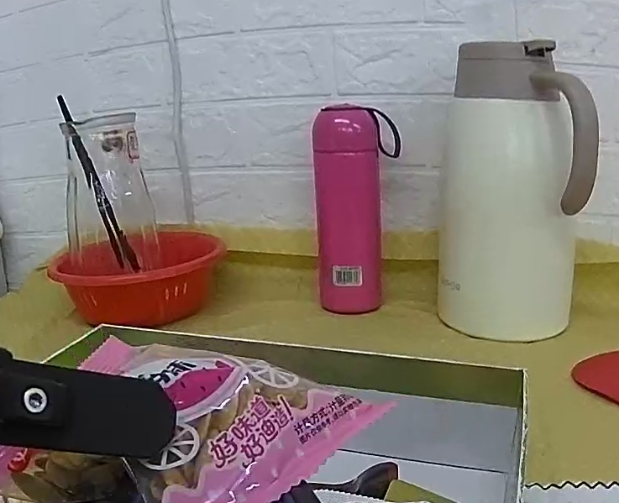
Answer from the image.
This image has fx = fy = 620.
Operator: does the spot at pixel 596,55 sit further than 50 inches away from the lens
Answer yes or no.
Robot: no
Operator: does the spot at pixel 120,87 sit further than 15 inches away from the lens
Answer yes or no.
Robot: yes
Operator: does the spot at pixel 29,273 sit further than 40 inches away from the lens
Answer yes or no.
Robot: no
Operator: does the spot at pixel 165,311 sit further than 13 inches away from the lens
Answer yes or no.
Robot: yes
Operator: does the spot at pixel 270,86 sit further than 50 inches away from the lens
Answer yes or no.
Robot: no
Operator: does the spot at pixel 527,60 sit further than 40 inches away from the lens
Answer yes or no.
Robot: no
